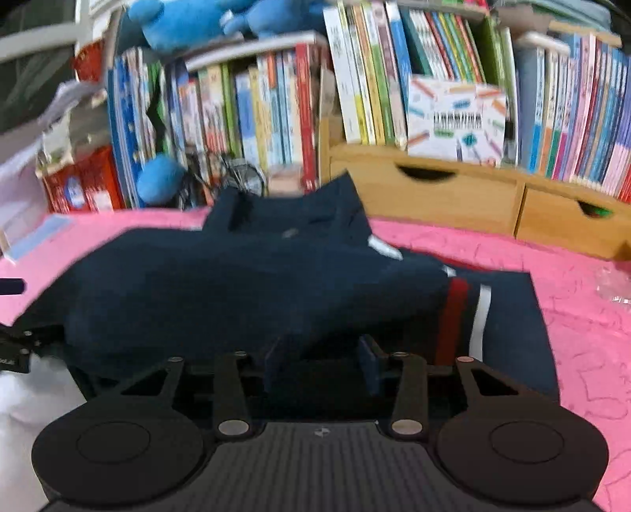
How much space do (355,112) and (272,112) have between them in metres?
0.113

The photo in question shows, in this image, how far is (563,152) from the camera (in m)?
0.256

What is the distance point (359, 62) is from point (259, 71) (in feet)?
0.443

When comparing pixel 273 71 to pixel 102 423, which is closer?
pixel 102 423

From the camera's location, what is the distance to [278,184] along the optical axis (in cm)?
37.0

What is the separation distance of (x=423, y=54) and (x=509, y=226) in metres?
0.247

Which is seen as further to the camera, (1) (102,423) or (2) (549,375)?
(2) (549,375)

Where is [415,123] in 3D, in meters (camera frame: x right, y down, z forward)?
(0.104, -0.167, 0.289)

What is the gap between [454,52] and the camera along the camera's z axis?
0.902ft

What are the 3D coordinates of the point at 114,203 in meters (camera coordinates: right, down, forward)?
(-0.382, -0.129, 0.440)

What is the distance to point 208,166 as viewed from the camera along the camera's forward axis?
16.35 inches

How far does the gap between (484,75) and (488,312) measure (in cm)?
32.4

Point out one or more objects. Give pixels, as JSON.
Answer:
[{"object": "garment", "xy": [245, 284]}]

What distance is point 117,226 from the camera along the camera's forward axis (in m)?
0.397

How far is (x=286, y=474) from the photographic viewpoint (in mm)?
43

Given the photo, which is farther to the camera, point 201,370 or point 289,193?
point 289,193

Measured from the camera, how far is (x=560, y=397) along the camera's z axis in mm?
143

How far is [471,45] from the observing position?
26.1 centimetres
